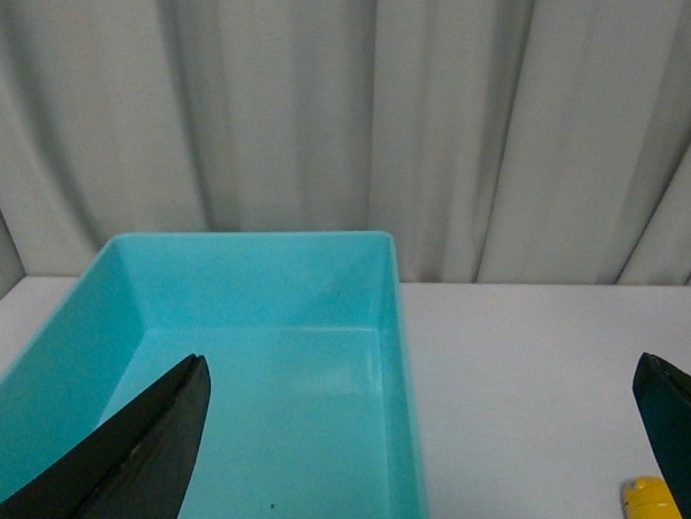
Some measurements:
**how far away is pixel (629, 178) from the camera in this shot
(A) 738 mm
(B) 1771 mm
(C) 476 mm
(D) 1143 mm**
C

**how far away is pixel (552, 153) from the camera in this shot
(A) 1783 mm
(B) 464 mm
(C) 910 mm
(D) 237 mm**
B

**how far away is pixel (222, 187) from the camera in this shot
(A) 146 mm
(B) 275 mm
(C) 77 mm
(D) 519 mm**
D

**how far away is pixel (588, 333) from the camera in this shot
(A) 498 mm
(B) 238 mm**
A

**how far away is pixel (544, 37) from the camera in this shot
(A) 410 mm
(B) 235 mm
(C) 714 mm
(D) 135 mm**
A

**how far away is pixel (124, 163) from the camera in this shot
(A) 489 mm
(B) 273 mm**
A

